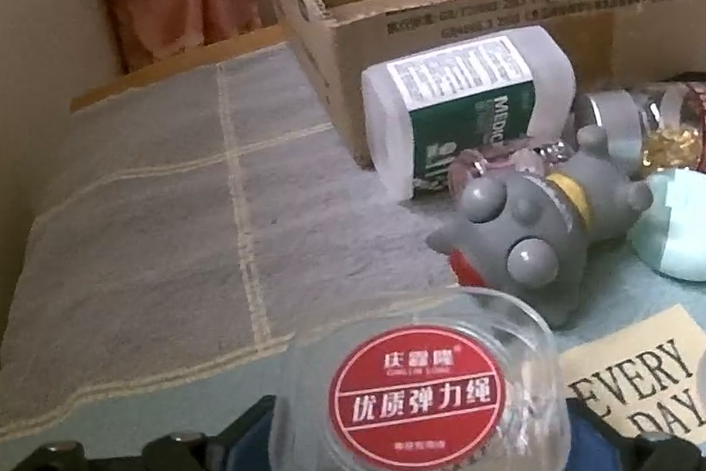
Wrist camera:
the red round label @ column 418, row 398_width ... 4.1 centimeters
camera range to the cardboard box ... 27.8 centimeters
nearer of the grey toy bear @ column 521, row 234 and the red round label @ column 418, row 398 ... the red round label
